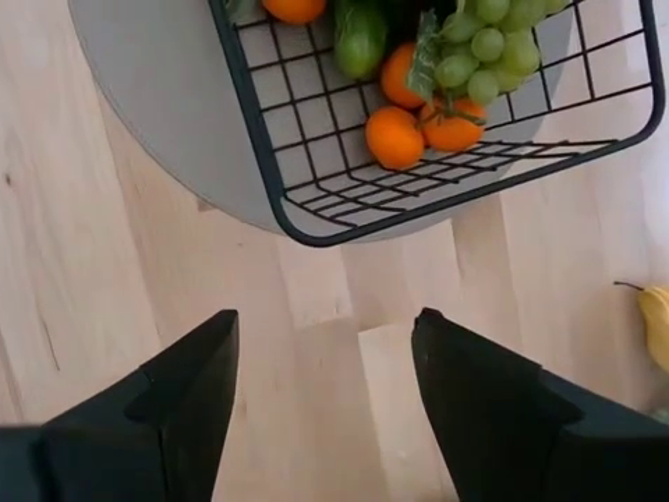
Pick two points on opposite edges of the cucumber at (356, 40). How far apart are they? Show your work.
Actual size ≈ 3.5 cm
Opposite edges: (333, 40), (386, 40)
Apparent size = 386 - 333 = 53 px
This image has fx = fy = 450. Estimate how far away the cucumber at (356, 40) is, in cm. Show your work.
Depth = focal length * actual size / apparent size = 450 * 3.5 / 53 = 29.7 cm
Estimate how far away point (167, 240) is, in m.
0.31
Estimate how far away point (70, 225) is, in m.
0.29
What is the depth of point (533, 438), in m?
0.06
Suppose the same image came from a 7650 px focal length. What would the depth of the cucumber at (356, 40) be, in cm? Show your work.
Depth = focal length * actual size / apparent size = 7650 * 3.5 / 53 = 505.2 cm
